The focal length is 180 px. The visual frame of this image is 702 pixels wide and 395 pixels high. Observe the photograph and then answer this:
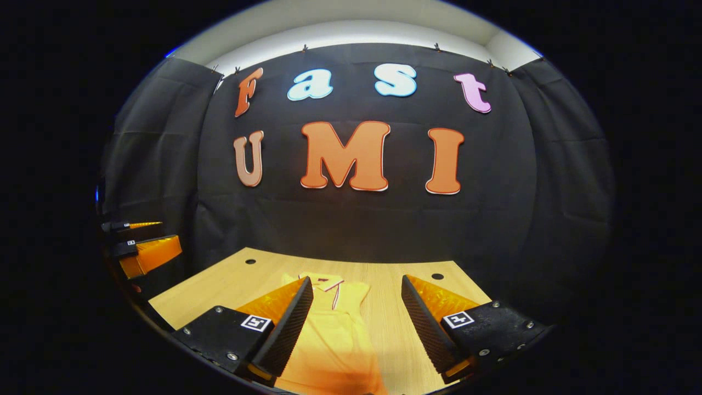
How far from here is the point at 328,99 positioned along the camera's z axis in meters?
0.612

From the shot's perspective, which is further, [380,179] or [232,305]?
[380,179]

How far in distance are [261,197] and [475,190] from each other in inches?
37.16

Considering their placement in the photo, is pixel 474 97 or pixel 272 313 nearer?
pixel 272 313

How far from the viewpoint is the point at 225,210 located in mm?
760

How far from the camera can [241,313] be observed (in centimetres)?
6.8

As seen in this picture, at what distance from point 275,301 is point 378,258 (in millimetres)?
692

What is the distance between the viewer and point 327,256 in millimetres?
768

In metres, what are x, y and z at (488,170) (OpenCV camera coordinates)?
(0.593, -0.154, 0.584)

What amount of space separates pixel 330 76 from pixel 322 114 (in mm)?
234

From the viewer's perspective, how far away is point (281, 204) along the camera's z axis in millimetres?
731

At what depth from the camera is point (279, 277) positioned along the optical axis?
22.49 inches

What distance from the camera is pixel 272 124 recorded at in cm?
65.4

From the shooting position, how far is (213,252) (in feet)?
2.348

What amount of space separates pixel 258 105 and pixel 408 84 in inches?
27.62

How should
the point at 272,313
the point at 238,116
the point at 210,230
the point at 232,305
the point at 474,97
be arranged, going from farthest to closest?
the point at 210,230 → the point at 238,116 → the point at 474,97 → the point at 232,305 → the point at 272,313

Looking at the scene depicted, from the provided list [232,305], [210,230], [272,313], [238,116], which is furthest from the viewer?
[210,230]

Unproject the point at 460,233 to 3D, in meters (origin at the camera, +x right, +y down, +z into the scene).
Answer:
(0.484, 0.160, 0.662)

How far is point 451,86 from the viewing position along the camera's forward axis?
1.744 feet

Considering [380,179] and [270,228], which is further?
[270,228]

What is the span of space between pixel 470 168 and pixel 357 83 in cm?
62.1

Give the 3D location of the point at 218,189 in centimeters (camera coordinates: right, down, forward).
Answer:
(-70.4, -7.5, 72.5)

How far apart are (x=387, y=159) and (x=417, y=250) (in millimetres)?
459
